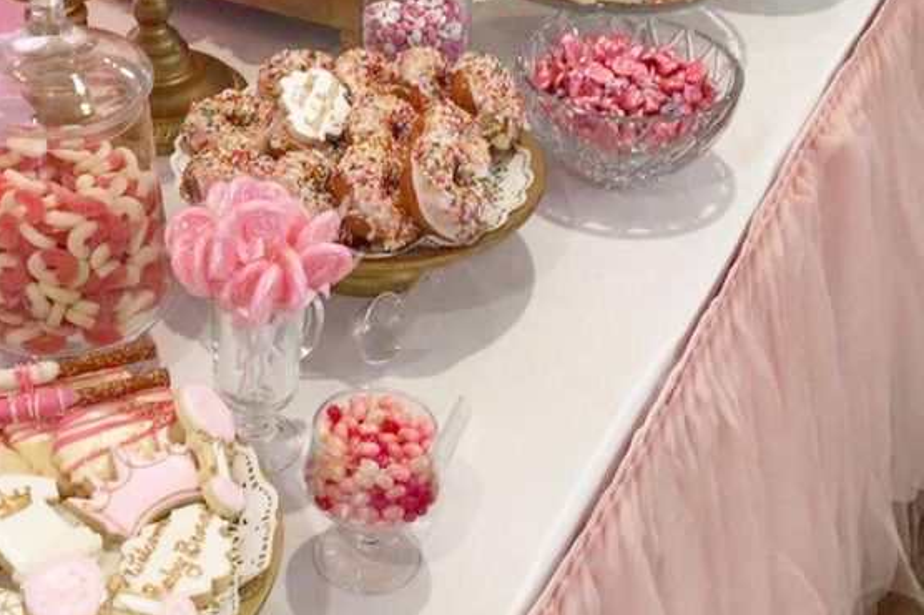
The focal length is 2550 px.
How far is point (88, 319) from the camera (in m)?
1.84
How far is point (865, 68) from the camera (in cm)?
239.6
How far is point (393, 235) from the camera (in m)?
1.90
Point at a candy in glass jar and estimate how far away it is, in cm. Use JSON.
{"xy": [55, 188], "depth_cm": 181.1}
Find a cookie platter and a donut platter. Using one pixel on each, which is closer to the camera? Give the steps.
Cookie platter: pixel (30, 551), depth ≈ 164.3 cm
Donut platter: pixel (378, 153), depth ≈ 191.8 cm
Comparison: 164.3 < 191.8
Answer: cookie platter
